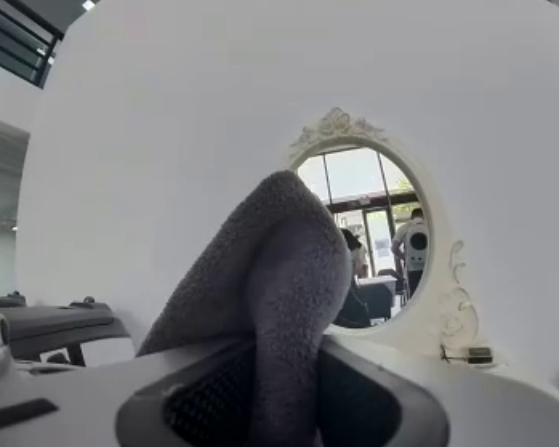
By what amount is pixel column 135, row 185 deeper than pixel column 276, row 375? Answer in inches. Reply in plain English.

Compared with pixel column 276, row 375, pixel column 135, row 185 is farther from the lens by 31.2 inches.

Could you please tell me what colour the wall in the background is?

White or pale grey

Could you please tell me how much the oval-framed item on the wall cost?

I can't tell from the photo

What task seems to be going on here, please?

Probably wiping a mirror with a cloth

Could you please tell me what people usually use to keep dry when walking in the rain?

An umbrella or raincoat

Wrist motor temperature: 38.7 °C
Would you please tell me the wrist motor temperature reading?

38.7 °C

